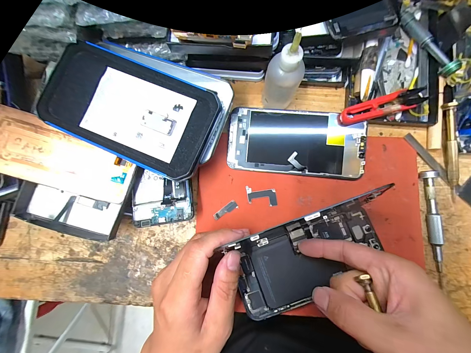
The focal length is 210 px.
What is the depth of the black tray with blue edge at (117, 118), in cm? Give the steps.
Endpoints: (49, 78), (206, 145)
True size ≈ 16.7 cm
Apparent size = √((206 − 49)² + (145 − 78)²) = 171 px
Distance = focal length × true size ÷ apparent size = 210 × 16.7 ÷ 171 = 20.5 cm
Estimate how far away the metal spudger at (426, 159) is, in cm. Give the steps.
Endpoints: (404, 135), (448, 181)
True size ≈ 7.4 cm
Apparent size = √((448 − 404)² + (181 − 135)²) = 64 px
Distance = focal length × true size ÷ apparent size = 210 × 7.4 ÷ 64 = 24.3 cm
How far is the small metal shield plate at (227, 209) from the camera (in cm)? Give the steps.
Endpoints: (213, 216), (236, 203)
True size ≈ 3.2 cm
Apparent size = √((236 − 213)² + (216 − 203)²) = 26 px
Distance = focal length × true size ÷ apparent size = 210 × 3.2 ÷ 26 = 25.8 cm
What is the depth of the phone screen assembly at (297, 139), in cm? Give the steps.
Endpoints: (228, 136), (365, 148)
True size ≈ 16.2 cm
Apparent size = √((365 − 228)² + (148 − 136)²) = 138 px
Distance = focal length × true size ÷ apparent size = 210 × 16.2 ÷ 138 = 24.7 cm
